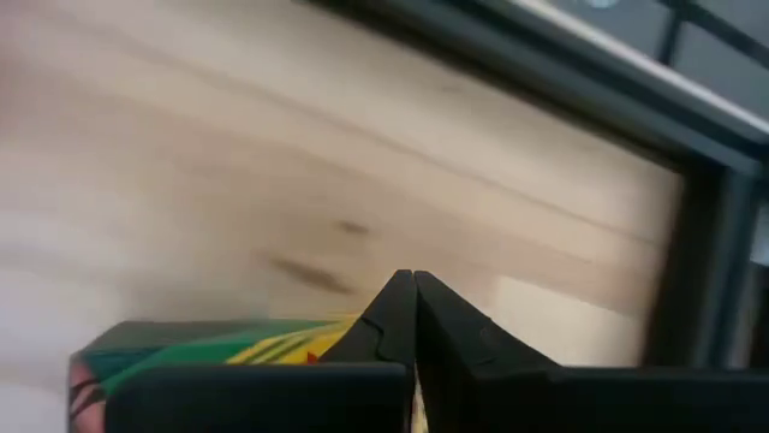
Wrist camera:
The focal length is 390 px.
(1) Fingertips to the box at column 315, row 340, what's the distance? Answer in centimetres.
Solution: 3.2
